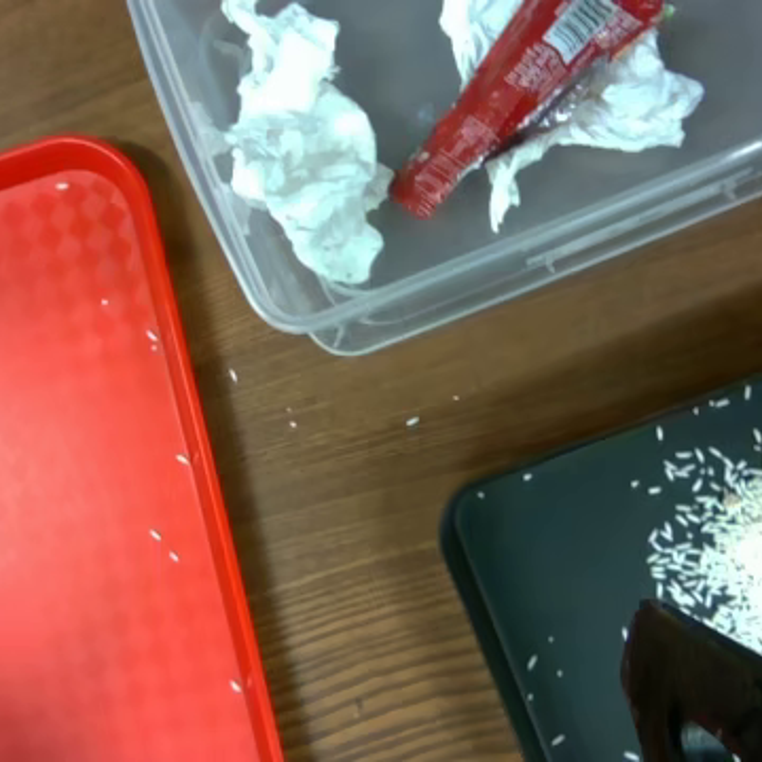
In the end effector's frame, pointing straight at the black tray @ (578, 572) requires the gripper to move down.
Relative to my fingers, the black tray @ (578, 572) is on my right.
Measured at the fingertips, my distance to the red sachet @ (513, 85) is 0.273 metres.
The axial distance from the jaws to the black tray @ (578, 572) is 0.176 metres.
